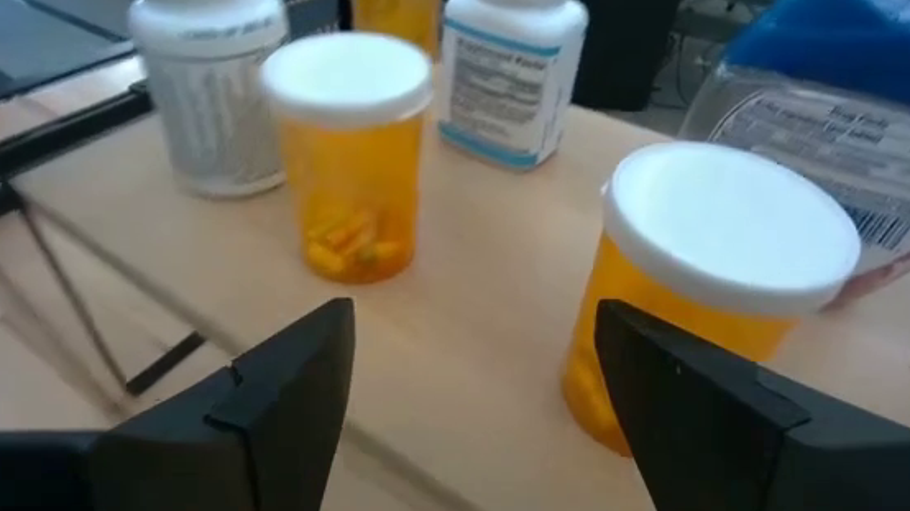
Input: An instruction says 'move ___ from the blue-topped bottle at (831, 92) to reach the near-edge orange bottle at (345, 81)' in the camera's view. Which word would make it wrong, left or right?
1. right
2. left
Output: 1
Input: If the camera were centred on the near-edge orange bottle at (345, 81) and should pan to centre the blue-topped bottle at (831, 92), which pan direction would be an error, left or right?
1. right
2. left
Output: 2
